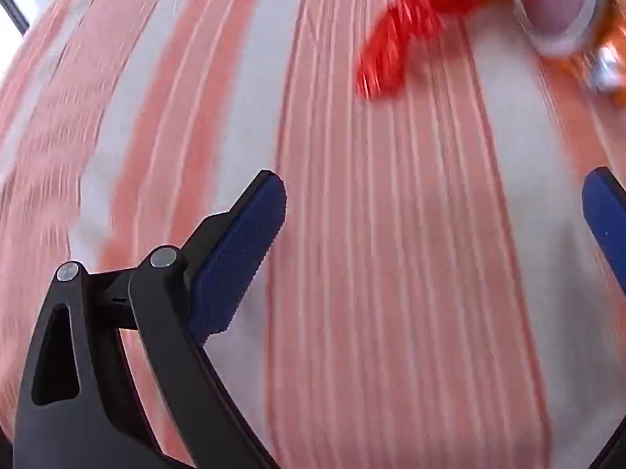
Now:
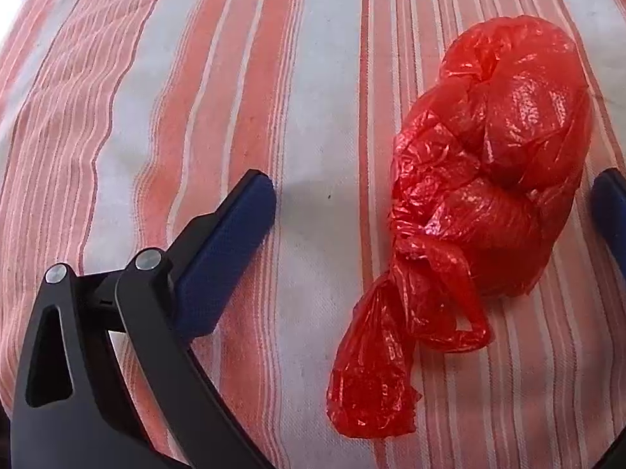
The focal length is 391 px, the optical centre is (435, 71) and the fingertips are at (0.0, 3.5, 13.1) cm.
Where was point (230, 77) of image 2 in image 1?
[173, 164]
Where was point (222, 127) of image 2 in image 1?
[165, 210]
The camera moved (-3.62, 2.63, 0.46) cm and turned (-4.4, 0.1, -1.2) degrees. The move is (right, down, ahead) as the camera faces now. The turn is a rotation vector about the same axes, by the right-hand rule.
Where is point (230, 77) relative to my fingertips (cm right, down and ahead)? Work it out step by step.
In image 1: (173, 164)
Lens distortion: too large to triangulate
Depth by eye ≈ 13.4 cm
Right of the camera ≈ -7.8 cm
Down from the camera ≈ 0.2 cm
Offset = (right, down, depth) − fingertips = (-7.8, 0.2, 13.4) − (0.0, 3.5, 13.1) = (-7.8, -3.3, 0.3) cm
Is that point where the fingertips would close? no
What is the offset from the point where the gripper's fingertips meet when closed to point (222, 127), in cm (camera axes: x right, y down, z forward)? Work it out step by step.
In image 1: (165, 210)
Lens distortion: too large to triangulate
Depth by eye ≈ 12.2 cm
Right of the camera ≈ -7.5 cm
Down from the camera ≈ 2.0 cm
Offset = (right, down, depth) − fingertips = (-7.5, 2.0, 12.2) − (0.0, 3.5, 13.1) = (-7.5, -1.5, -0.9) cm
Is that point where the fingertips would close? no
